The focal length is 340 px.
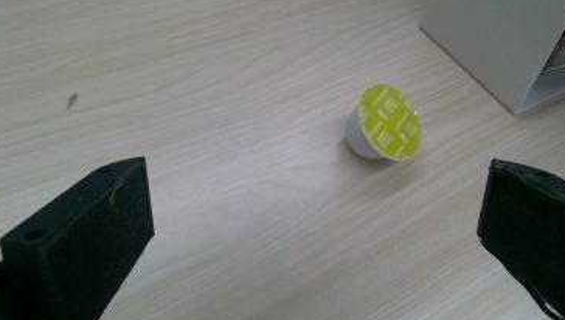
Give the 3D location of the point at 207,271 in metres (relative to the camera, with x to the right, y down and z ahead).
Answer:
(-0.043, 0.064, 0.196)

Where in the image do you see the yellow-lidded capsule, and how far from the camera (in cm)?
(385, 121), 22.2 cm

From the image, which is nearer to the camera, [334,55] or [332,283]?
[332,283]

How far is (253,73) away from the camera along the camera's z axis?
283 mm

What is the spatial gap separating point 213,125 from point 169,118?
1.30 inches

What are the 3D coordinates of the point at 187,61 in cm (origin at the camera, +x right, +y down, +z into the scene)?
(-8.1, -8.4, 28.6)

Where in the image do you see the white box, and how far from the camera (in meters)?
(508, 19), 0.255 meters

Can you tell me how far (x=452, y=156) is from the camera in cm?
25.1

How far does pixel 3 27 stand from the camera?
0.293m

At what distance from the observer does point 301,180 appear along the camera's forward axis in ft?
0.758

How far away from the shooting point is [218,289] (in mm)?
191

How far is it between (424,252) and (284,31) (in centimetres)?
22.5

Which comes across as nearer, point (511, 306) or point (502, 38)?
point (511, 306)

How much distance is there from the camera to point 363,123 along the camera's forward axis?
0.715ft

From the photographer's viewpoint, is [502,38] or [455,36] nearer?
[502,38]

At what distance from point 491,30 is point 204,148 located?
248 millimetres

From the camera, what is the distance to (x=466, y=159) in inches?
9.86

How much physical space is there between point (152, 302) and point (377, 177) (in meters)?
0.161

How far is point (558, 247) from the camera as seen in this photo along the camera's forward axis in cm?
7.0

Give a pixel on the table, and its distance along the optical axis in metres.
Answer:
[190,83], 0.272 metres
